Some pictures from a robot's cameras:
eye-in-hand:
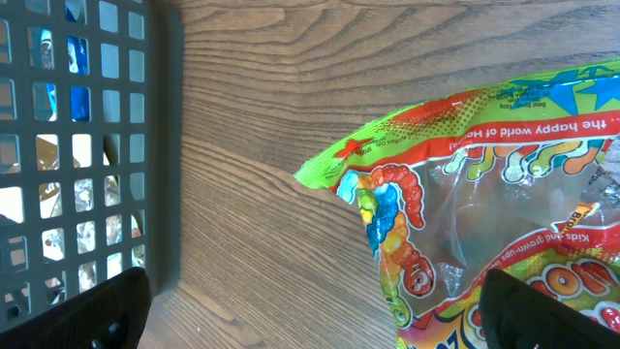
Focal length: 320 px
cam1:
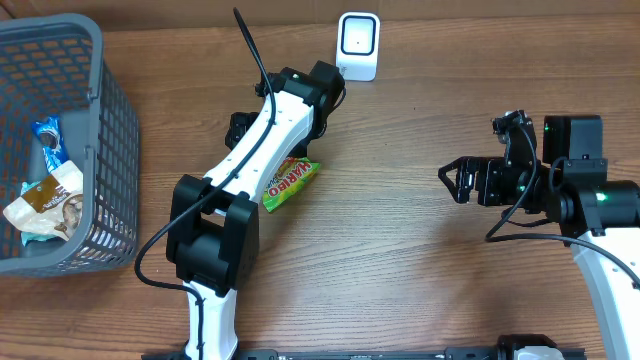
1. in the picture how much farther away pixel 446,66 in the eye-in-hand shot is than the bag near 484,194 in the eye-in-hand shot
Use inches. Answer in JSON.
{"answer_in": 2.0}
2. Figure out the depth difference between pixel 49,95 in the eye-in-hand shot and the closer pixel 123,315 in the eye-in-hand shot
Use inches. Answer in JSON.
{"answer_in": 5.9}
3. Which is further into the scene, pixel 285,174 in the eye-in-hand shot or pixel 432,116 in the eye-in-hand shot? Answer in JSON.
{"answer": "pixel 285,174 in the eye-in-hand shot"}
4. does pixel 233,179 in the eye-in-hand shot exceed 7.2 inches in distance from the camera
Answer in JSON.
{"answer": true}
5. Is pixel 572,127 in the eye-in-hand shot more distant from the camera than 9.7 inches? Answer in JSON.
{"answer": false}
